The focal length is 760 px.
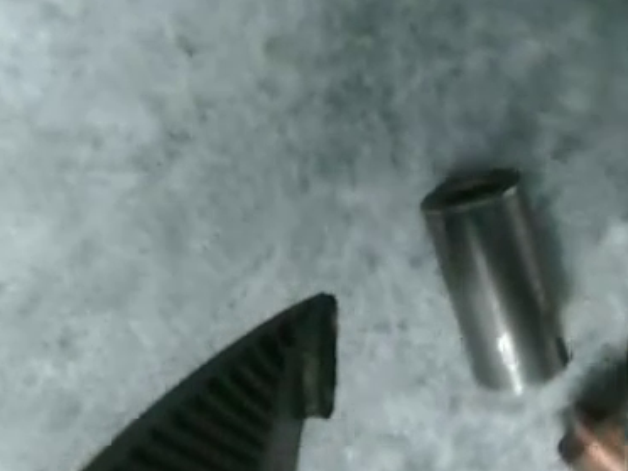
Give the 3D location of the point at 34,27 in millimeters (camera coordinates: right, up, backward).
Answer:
(-42, 32, -119)

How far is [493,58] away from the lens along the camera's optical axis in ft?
0.391

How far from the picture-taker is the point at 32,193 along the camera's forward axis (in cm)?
12.7

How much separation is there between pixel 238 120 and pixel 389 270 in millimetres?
36

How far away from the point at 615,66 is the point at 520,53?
0.016 meters

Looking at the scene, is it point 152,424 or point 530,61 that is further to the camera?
point 530,61

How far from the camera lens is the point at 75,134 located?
0.407 ft

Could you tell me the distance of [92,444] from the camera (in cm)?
14.1

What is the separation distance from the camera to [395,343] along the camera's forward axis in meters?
0.134

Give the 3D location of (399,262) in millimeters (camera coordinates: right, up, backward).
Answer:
(15, -5, -130)

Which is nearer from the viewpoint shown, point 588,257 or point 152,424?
point 152,424

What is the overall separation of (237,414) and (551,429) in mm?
66

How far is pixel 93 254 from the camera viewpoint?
0.428 feet

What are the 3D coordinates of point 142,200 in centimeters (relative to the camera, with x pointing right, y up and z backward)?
(-2.8, 0.6, -12.7)

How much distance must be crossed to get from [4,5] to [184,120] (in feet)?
0.101

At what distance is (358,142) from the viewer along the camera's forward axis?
0.405 ft

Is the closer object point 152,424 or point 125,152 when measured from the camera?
point 152,424

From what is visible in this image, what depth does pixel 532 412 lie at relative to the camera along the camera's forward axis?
138 millimetres

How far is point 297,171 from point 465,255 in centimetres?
3.1

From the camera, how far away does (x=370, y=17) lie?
0.117 m

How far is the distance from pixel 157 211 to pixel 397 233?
1.56 inches
